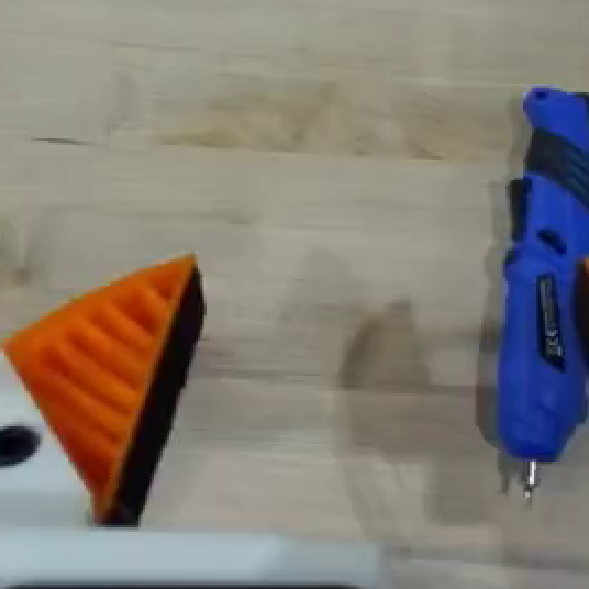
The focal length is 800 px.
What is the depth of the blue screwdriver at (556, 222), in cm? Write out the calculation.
True size ≈ 20.0 cm
Edge pixels: (543, 463), (564, 92)
Size in the image = √((564 − 543)² + (463 − 92)²) = 372 px
Depth = focal length × true size ÷ size in the image = 800 × 20.0 ÷ 372 = 43.0 cm
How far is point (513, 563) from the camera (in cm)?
43.7
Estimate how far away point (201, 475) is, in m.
0.456
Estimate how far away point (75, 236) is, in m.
0.485
